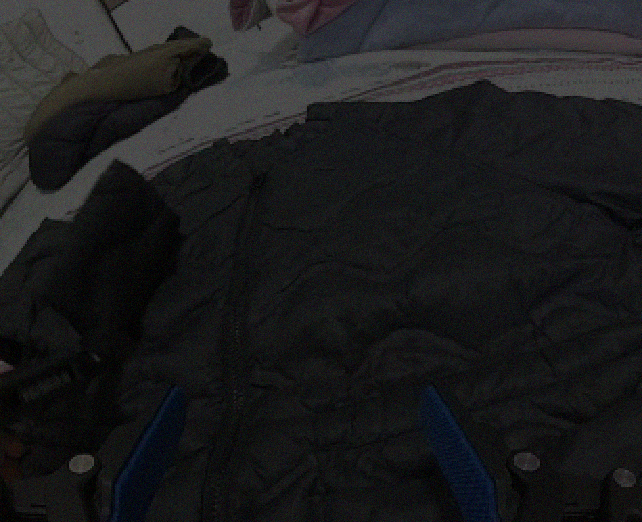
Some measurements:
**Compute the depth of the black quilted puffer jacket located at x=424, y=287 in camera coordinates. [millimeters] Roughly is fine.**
208mm

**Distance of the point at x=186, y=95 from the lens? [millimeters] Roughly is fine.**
786mm

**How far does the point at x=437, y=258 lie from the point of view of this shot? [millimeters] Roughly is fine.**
215mm

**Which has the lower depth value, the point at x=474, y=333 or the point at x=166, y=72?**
The point at x=474, y=333

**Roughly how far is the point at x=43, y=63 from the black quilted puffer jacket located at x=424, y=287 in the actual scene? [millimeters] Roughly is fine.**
1633mm

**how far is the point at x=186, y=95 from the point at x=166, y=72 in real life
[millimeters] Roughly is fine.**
79mm

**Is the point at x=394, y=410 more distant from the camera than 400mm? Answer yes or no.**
No

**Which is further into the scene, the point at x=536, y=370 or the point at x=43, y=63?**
The point at x=43, y=63

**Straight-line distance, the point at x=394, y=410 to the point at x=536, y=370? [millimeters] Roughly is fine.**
75mm

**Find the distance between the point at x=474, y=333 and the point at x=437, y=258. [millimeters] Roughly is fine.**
52mm

